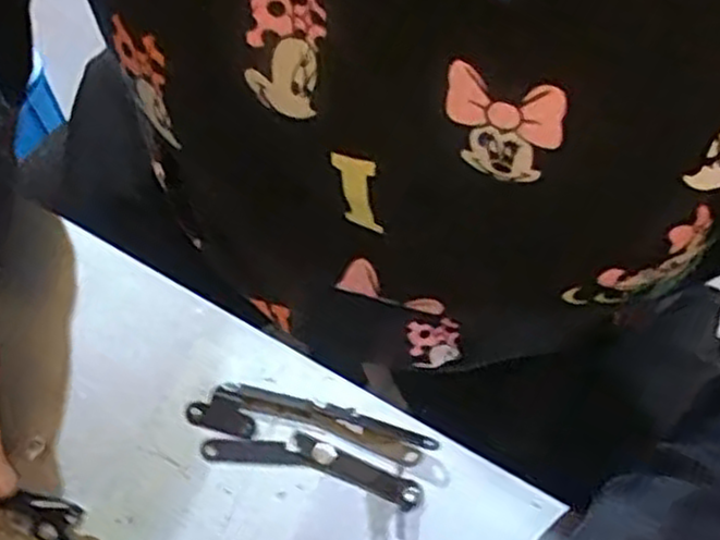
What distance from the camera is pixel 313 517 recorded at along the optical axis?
0.31 m

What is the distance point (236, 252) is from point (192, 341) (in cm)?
15.5

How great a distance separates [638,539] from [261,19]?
0.711ft

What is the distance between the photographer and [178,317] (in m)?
0.33

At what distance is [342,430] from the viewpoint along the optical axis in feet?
1.05

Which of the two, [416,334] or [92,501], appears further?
[416,334]

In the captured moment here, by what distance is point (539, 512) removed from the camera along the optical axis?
32.1 cm

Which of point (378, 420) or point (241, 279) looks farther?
point (241, 279)

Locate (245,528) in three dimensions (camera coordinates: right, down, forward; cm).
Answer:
(-4.5, 10.1, 30.9)

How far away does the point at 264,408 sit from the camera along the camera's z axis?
31.9 cm

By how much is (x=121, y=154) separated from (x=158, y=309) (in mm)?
205

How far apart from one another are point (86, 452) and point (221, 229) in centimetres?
19.4

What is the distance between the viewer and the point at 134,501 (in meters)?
0.31

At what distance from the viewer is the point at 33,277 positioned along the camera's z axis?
33.1 cm

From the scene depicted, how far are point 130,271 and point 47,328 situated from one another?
42mm

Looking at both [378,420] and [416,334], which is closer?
[378,420]

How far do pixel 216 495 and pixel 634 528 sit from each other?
15.2 centimetres

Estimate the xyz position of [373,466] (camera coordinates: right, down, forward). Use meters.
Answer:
(0.005, 0.077, 0.315)

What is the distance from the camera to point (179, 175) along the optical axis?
18.70 inches

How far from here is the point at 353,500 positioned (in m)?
0.31

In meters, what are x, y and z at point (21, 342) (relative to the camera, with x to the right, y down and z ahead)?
(-0.141, 0.030, 0.322)
